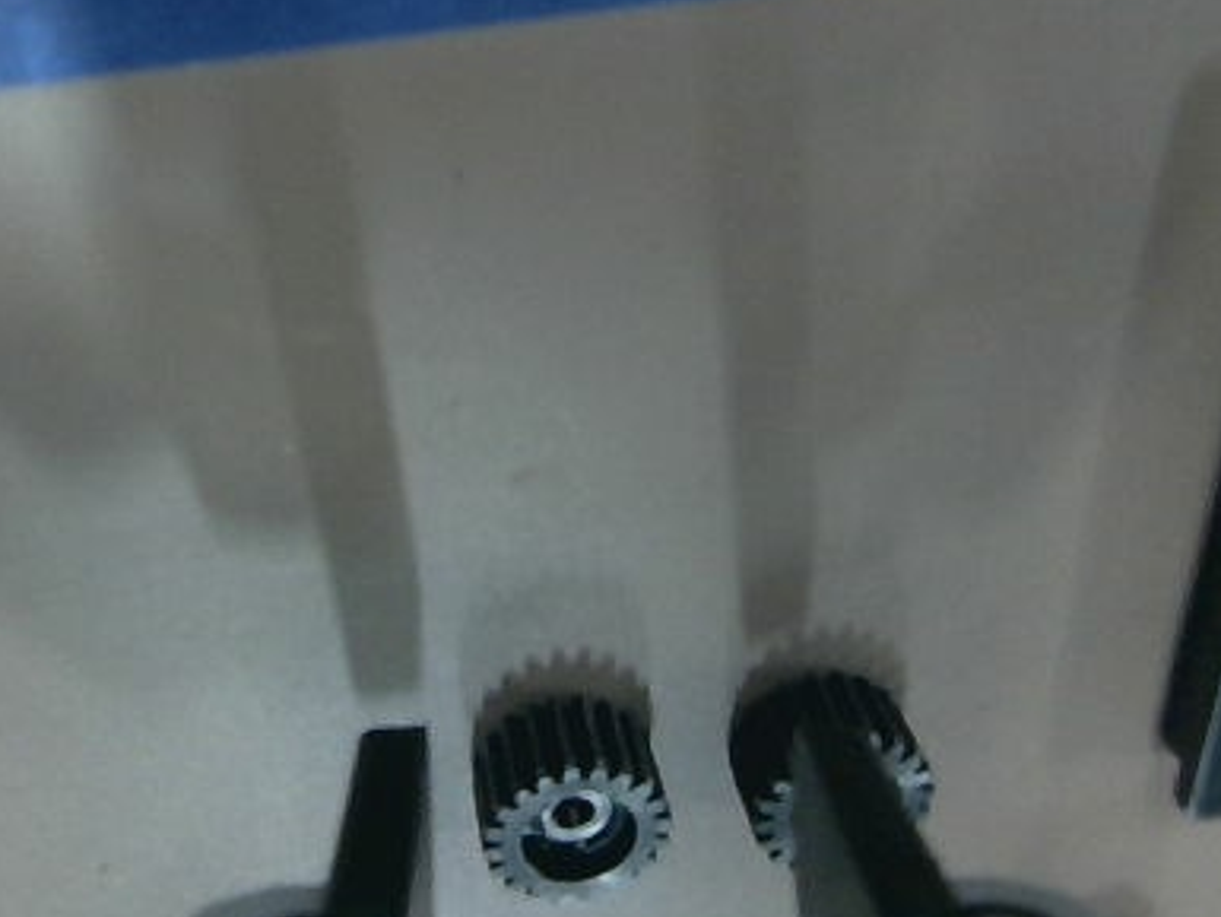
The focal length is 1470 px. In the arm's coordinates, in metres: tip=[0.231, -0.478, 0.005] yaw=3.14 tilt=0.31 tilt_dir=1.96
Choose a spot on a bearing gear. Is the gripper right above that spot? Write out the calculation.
Bearing gear: pixel (569, 804)
Where the gripper would land: (603, 786)
Error right in the image ≈ -0.003 m
Error up in the image ≈ -0.006 m
Image right, in the arm's axes = (cos(yaw), sin(yaw)) = (cos(3.14), sin(3.14)) = (-1.000, 0.002)
Image up, in the arm's axes = (-sin(yaw), cos(yaw)) = (-0.002, -1.000)
Move = error right × image right + error up × image up = -0.003 × (-1.000, 0.002) + (-0.006) × (-0.002, -1.000) = (0.003, 0.006) m
Goal = tip + move = (0.231, -0.478) + (0.003, 0.006) = (0.234, -0.472) m
Length of the move = √(0.003² + 0.006²) = 0.007 m
Lined up (within 0.02 m)? 0.007 < 0.02, so yes
